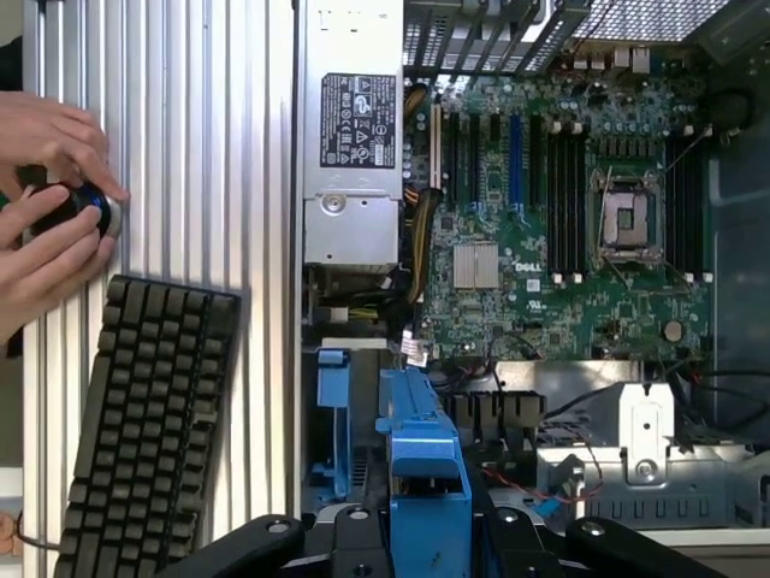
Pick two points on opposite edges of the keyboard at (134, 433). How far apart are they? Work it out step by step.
Actual size ≈ 12.1 cm
Opposite edges: (83, 424), (209, 448)
Apparent size = √((209 − 83)² + (448 − 424)²) = 128 px
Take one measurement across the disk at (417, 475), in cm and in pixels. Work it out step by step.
Actual size ≈ 1.8 cm
Opposite edges: (389, 478), (466, 470)
Apparent size = √((466 − 389)² + (478 − 470)²) = 77 px
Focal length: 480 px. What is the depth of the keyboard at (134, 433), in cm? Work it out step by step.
Distance = focal length × actual size / apparent size = 480 × 12.1 / 128 = 45.4 cm
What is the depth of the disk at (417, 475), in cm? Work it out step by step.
Distance = focal length × actual size / apparent size = 480 × 1.8 / 77 = 11.2 cm
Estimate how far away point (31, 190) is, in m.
0.423
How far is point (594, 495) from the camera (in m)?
0.390
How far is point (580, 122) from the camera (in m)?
0.478
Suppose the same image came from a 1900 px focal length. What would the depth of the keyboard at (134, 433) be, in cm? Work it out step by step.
Distance = focal length × actual size / apparent size = 1900 × 12.1 / 128 = 179.6 cm
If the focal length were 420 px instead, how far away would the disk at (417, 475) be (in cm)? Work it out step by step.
Distance = focal length × actual size / apparent size = 420 × 1.8 / 77 = 9.8 cm
